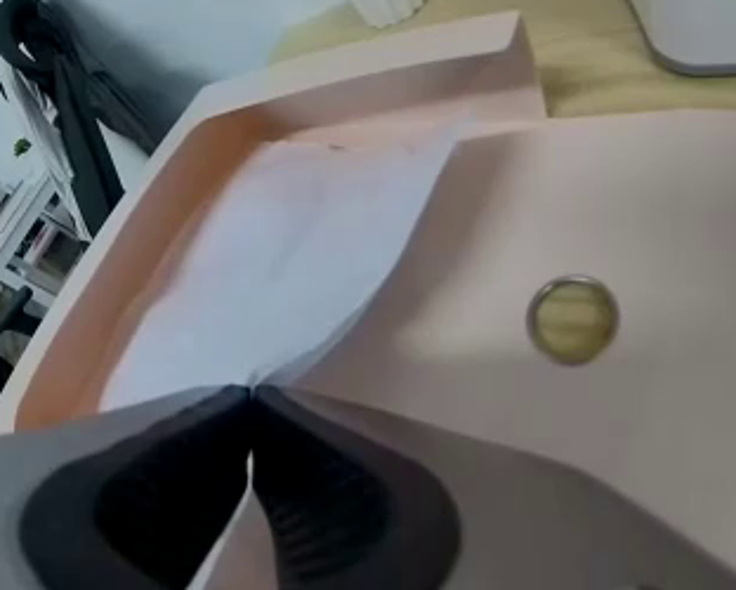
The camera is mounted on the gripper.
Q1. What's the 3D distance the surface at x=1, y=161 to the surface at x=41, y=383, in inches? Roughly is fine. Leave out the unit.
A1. 96

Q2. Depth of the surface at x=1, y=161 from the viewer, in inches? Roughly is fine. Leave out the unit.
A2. 51

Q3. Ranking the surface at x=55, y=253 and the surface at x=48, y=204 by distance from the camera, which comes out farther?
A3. surface at x=55, y=253

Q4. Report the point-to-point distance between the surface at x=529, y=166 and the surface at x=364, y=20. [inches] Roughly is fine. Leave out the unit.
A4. 10

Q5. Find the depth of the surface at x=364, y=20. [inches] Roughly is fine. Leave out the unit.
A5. 11

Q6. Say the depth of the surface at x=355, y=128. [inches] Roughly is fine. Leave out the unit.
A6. 8

